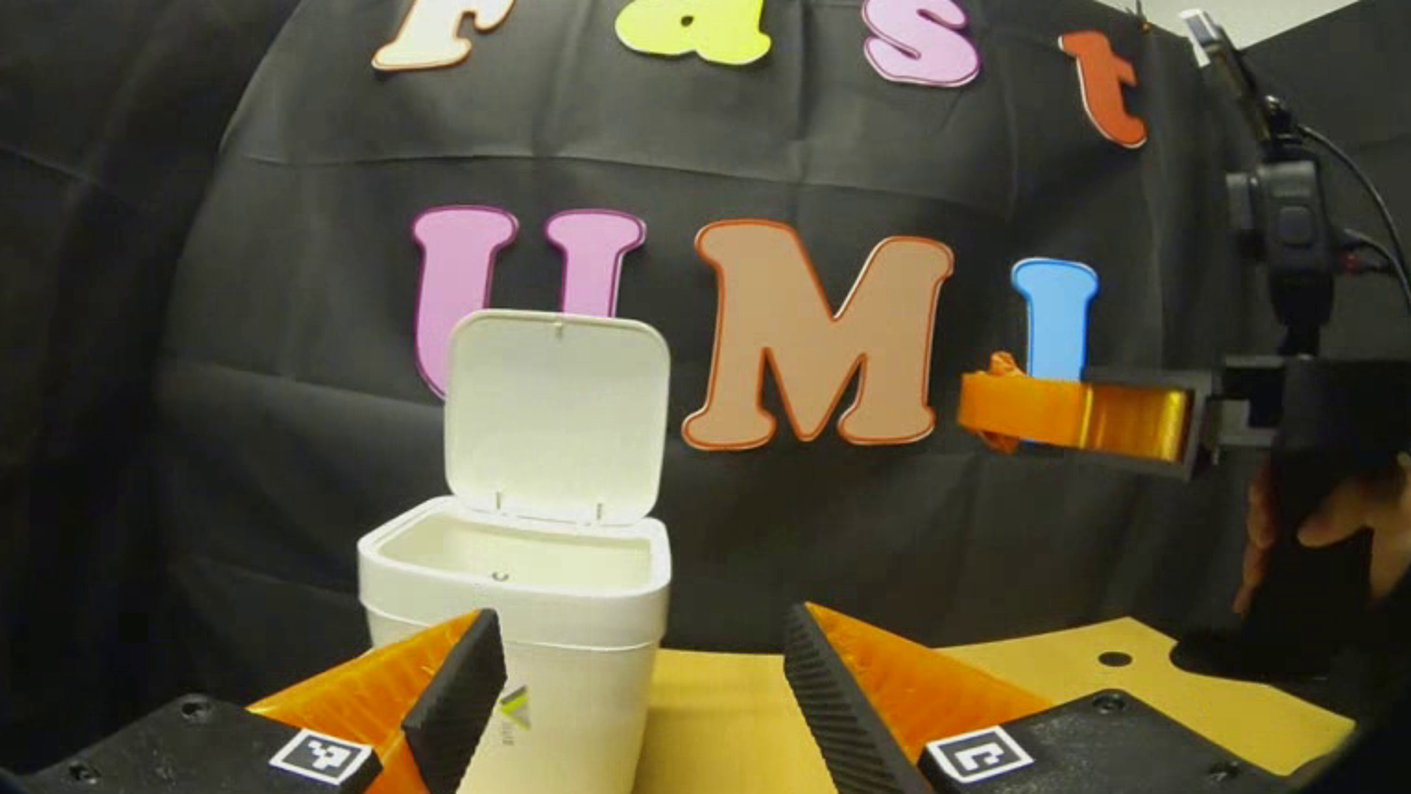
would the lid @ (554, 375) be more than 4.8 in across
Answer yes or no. Yes
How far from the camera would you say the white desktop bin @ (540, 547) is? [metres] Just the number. 0.482
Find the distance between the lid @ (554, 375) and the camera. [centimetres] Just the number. 47.3
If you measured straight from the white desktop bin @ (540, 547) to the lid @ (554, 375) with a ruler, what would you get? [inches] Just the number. 7.0
